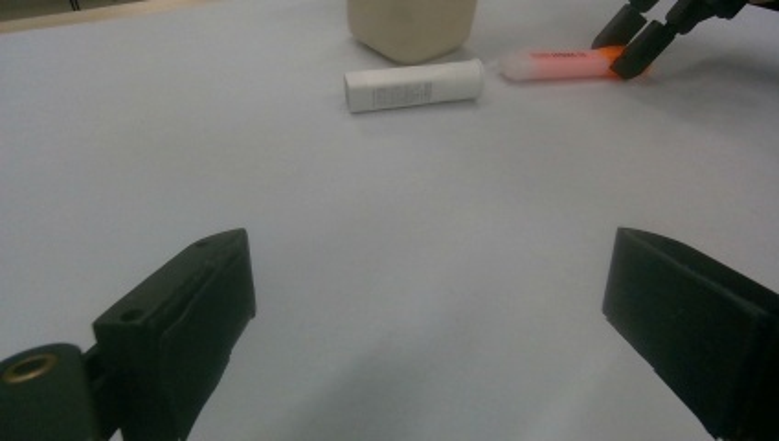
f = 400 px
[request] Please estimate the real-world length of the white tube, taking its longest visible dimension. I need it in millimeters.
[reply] It's about 89 mm long.
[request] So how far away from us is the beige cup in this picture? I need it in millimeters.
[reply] 273 mm, roughly.
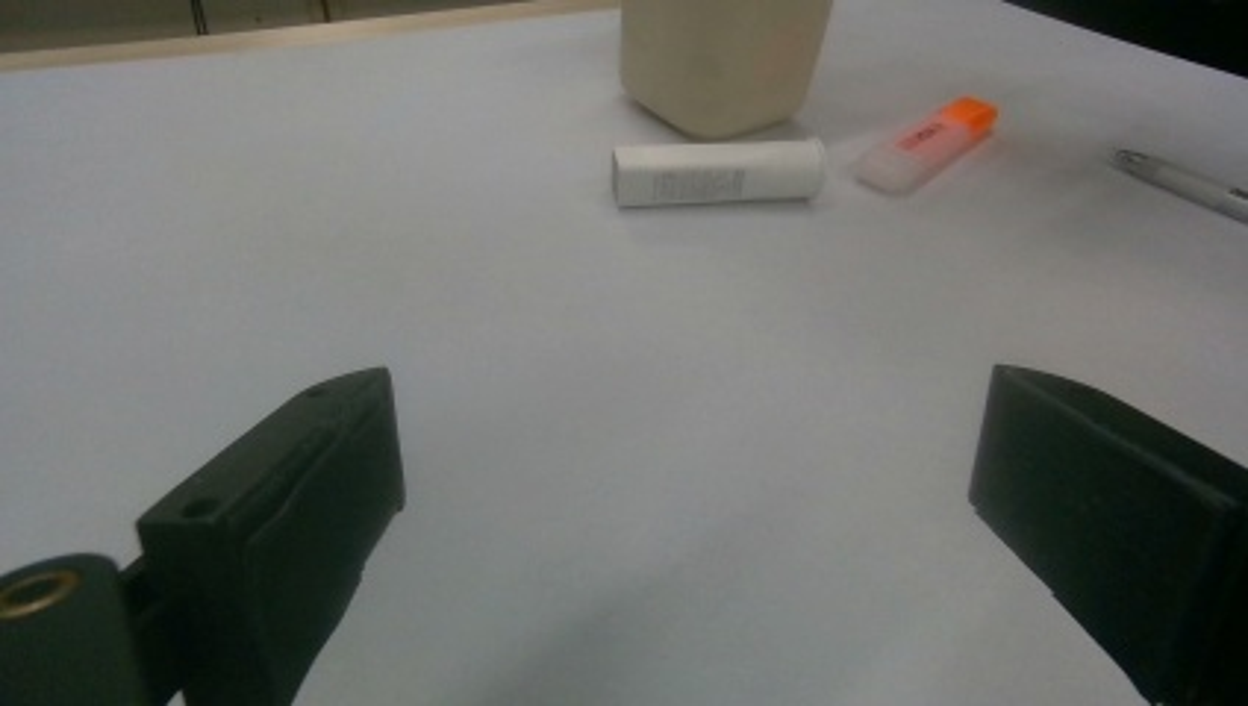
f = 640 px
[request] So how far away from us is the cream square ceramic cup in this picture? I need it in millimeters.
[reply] 281 mm, roughly.
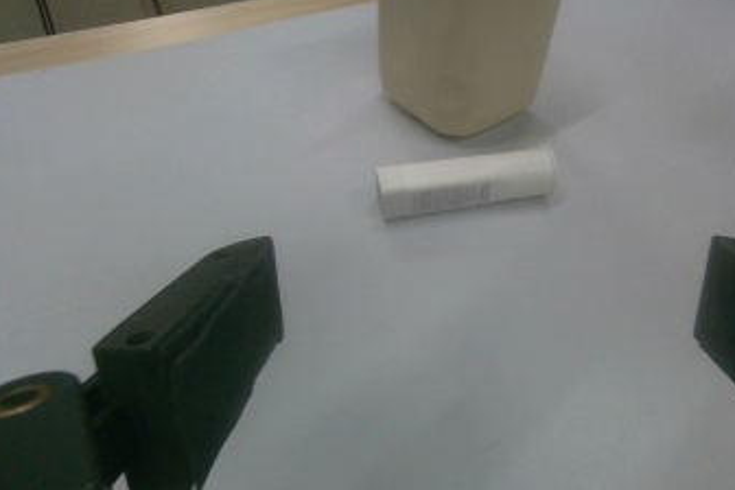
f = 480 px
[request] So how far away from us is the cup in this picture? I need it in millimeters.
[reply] 228 mm, roughly.
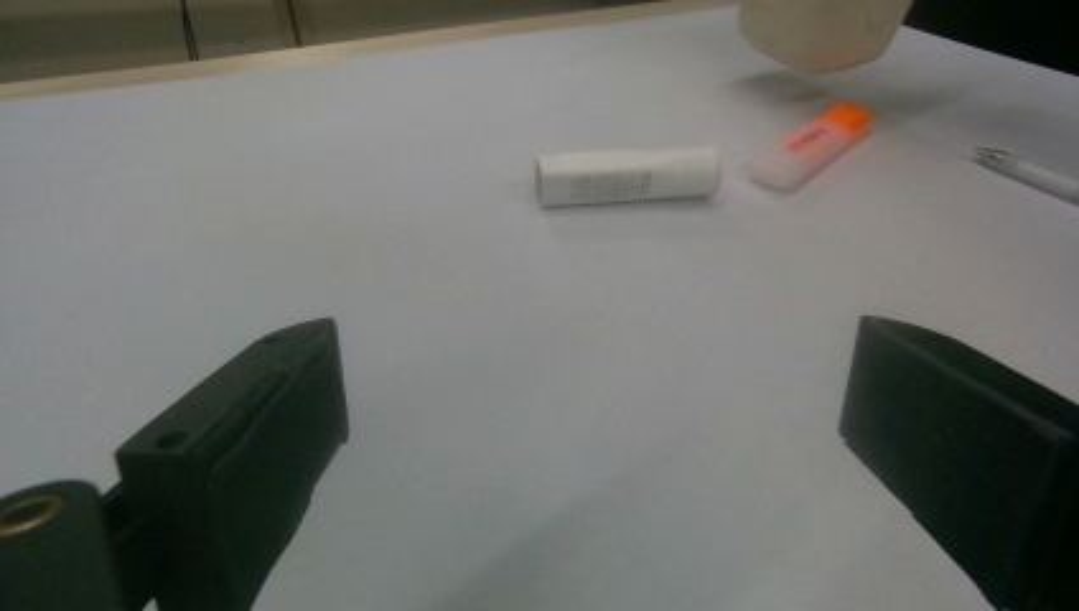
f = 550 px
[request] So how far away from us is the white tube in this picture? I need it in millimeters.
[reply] 260 mm, roughly.
